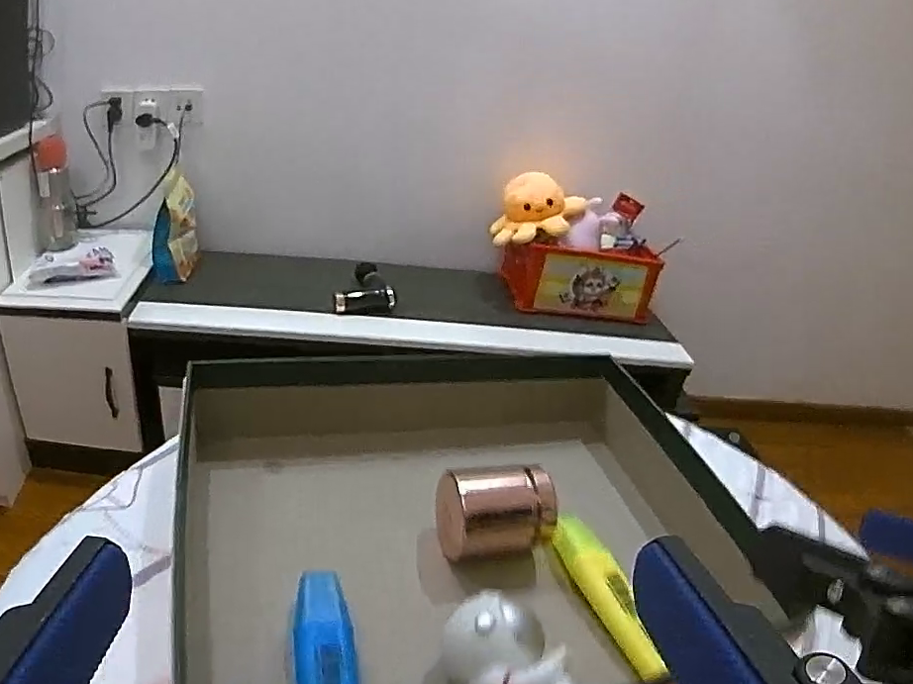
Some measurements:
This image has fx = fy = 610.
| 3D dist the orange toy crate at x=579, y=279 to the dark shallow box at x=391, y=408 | 100 centimetres |
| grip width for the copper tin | 6 centimetres |
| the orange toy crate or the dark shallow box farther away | The orange toy crate |
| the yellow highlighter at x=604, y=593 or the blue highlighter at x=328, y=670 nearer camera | The blue highlighter |
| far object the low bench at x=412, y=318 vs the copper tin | The low bench |
